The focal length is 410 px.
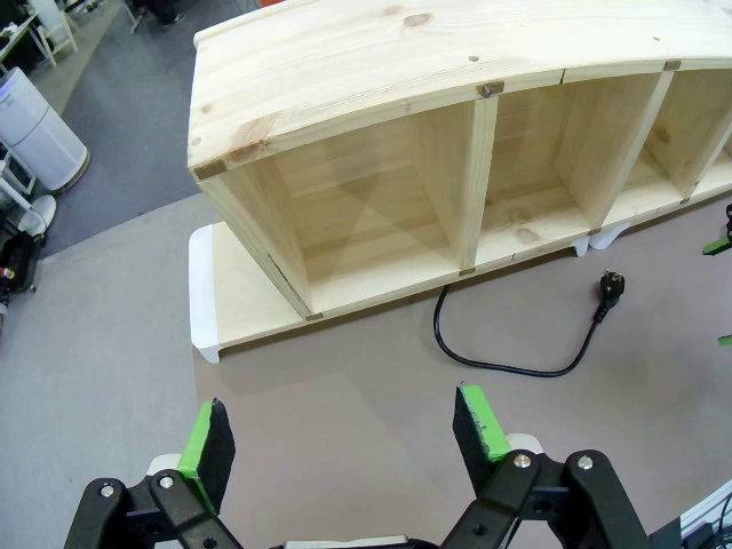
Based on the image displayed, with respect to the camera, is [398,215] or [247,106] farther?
[398,215]

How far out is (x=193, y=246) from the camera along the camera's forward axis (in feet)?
1.90

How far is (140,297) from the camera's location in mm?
1448

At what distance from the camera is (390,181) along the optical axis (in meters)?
0.55

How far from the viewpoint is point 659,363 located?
1.450ft

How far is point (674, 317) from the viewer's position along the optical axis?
18.30 inches

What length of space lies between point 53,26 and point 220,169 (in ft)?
13.98

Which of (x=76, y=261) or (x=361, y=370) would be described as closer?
(x=361, y=370)

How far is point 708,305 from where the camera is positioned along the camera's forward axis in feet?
1.51

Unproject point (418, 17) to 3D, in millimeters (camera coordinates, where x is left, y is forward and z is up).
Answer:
(-48, 277, 209)

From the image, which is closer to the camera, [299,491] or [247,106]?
[247,106]

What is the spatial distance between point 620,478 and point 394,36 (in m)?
0.52

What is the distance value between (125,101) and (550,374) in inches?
103.99

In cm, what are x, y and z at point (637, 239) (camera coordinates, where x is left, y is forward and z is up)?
(-42.5, 52.7, 6.7)

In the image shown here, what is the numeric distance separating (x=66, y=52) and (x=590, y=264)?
458.2cm

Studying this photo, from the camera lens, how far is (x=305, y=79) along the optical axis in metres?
0.26

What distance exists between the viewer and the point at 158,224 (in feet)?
5.21

